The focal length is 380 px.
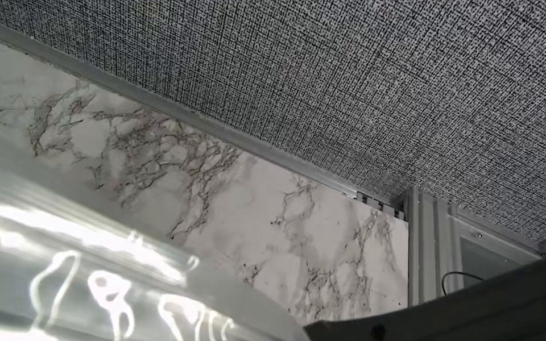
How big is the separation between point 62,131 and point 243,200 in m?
0.21

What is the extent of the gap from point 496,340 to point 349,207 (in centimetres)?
45.2

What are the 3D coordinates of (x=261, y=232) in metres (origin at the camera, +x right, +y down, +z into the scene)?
(-0.011, 0.074, 0.472)

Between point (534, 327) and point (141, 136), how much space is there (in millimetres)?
473

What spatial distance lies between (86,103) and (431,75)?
16.77 inches

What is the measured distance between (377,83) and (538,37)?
186 millimetres

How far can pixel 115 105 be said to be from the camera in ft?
1.68

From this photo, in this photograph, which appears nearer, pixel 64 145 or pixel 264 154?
pixel 64 145

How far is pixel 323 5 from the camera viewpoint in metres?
0.45

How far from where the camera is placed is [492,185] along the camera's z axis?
56.2cm

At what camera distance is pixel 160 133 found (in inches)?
20.06

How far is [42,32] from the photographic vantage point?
0.58 meters

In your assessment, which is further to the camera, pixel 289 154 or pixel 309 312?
pixel 289 154

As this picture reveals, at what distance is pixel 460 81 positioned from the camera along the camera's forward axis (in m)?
0.47

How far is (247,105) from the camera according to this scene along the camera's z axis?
0.58 metres

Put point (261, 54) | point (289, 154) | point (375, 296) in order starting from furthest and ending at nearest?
point (289, 154) → point (261, 54) → point (375, 296)

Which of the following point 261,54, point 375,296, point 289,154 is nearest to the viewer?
point 375,296

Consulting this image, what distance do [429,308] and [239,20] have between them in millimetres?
446

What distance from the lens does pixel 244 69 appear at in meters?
0.54

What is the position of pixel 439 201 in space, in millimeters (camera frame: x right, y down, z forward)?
(281, 50, 604)

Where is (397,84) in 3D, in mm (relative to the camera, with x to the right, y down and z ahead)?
(167, -104, 494)

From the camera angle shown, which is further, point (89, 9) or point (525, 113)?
point (89, 9)

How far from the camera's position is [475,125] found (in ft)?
1.65
